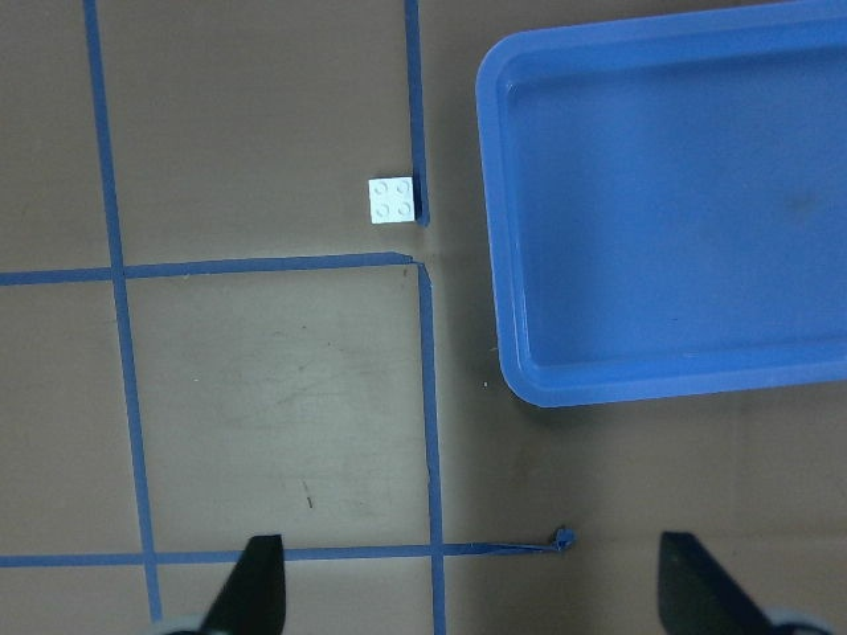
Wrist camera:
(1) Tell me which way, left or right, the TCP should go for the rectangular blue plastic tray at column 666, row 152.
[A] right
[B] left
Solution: A
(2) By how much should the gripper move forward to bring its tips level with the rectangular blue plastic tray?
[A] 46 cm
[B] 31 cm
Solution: B
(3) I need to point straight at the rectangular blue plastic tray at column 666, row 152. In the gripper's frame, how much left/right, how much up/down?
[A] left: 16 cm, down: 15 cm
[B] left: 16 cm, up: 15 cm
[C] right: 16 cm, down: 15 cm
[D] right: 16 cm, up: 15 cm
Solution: D
